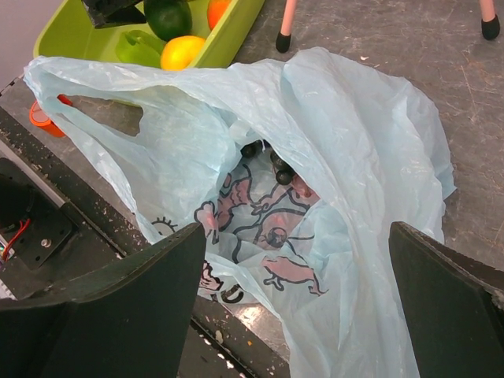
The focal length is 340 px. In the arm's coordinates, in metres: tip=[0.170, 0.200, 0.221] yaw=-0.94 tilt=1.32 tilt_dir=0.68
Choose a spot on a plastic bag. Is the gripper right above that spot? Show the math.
Plastic bag: at (361, 133)
Spot straight below the gripper: (331, 280)
Gap right in the image ≈ 0.033 m
Gap up in the image ≈ 0.084 m
Image right, in the arm's axes = (cos(yaw), sin(yaw)) = (cos(-0.94), sin(-0.94)) = (0.590, -0.808)
Image up, in the arm's axes = (-sin(yaw), cos(yaw)) = (0.808, 0.590)
Move = gap right × image right + gap up × image up = 0.033 × (0.590, -0.808) + 0.084 × (0.808, 0.590) = (0.087, 0.023) m
New position = tip + move = (0.170, 0.200) + (0.087, 0.023) = (0.257, 0.223) m
Distance to move = √(0.087² + 0.023²) = 0.090 m
Lined up (within 0.02 m)? 0.090 ≥ 0.02, so no
